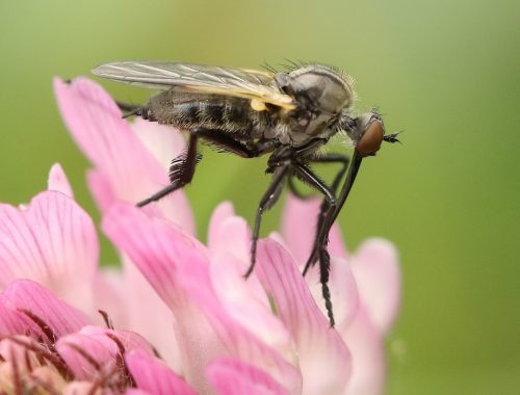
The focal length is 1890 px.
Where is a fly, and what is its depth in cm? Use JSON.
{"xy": [261, 130], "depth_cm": 6.9}
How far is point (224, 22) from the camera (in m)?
0.088
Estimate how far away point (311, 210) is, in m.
0.077
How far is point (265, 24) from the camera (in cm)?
8.9
